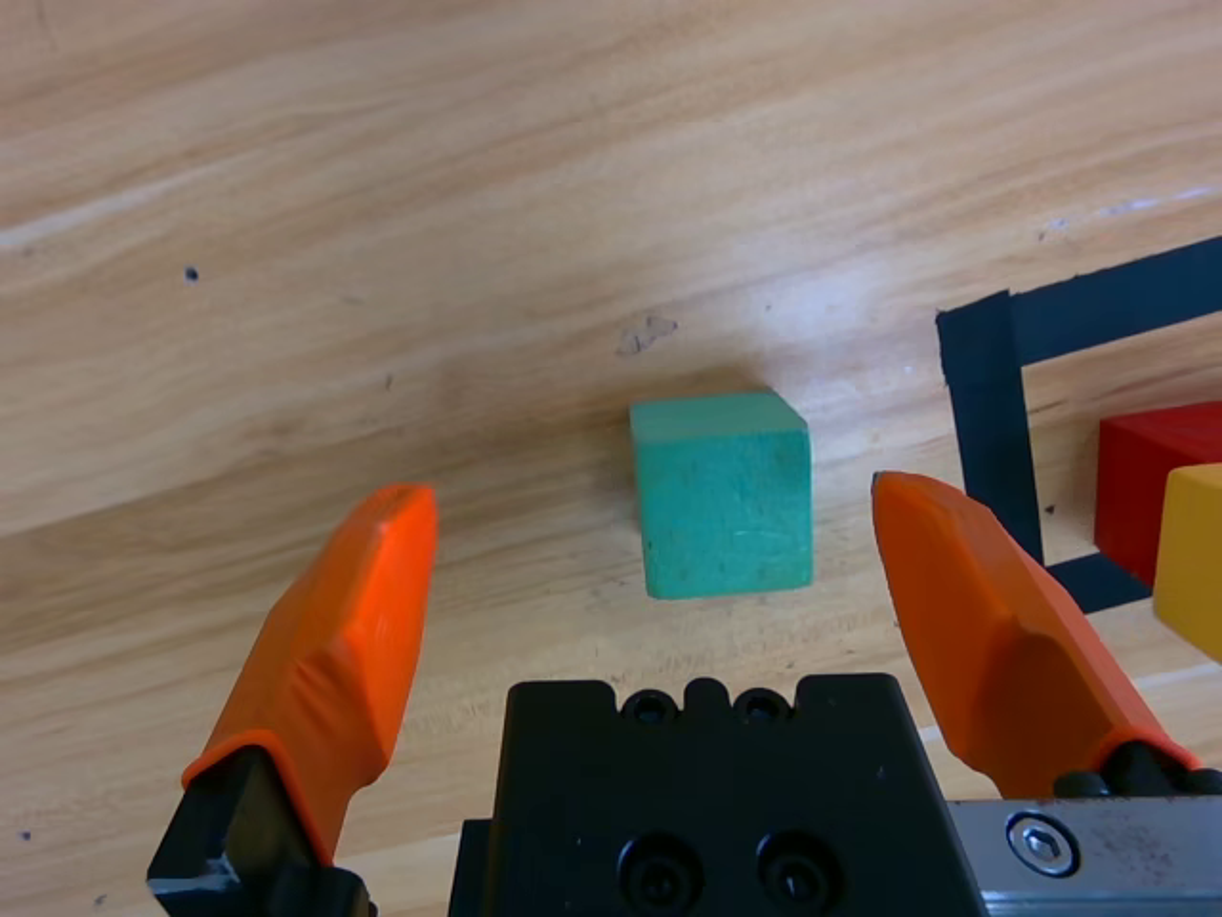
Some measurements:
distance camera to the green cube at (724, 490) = 0.173m.
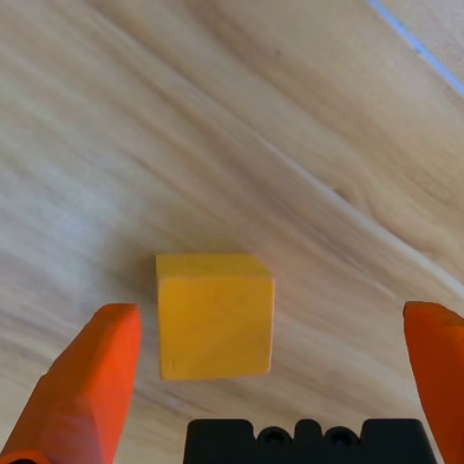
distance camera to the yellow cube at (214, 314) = 0.160m.
